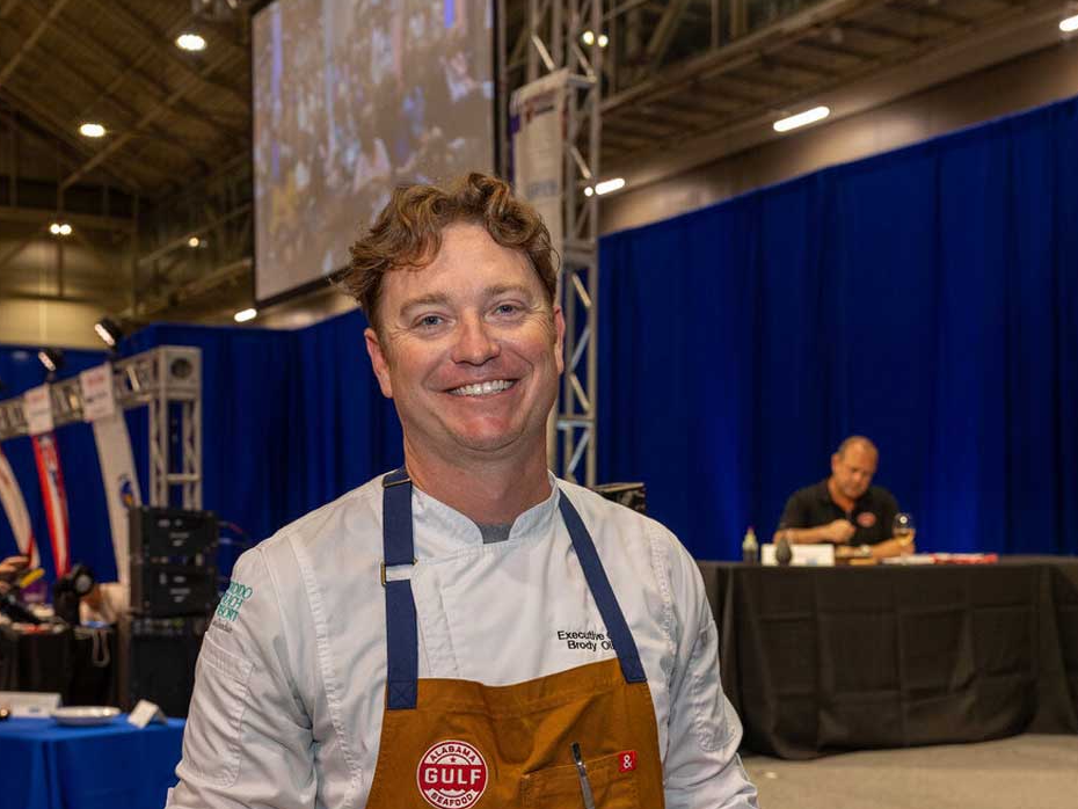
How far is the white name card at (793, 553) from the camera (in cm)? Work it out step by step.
Endpoints: (760, 554), (835, 556)
Real span ≈ 29.2 cm
Apparent span = sqrt((835 - 760)^2 + (556 - 554)^2) = 75 px
Focal length ≈ 1400 px
Distance from the camera = focal length * real span / apparent span = 1400 * 29.2 / 75 = 545.1 cm
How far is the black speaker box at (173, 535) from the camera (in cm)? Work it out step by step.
Endpoints: (129, 532), (218, 538)
Real span ≈ 35.8 cm
Apparent span = sqrt((218 - 129)^2 + (538 - 532)^2) = 89 px
Distance from the camera = focal length * real span / apparent span = 1400 * 35.8 / 89 = 563.1 cm
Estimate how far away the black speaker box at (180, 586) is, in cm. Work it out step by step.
Endpoints: (130, 589), (218, 592)
Real span ≈ 34.9 cm
Apparent span = sqrt((218 - 130)^2 + (592 - 589)^2) = 88 px
Distance from the camera = focal length * real span / apparent span = 1400 * 34.9 / 88 = 555.2 cm
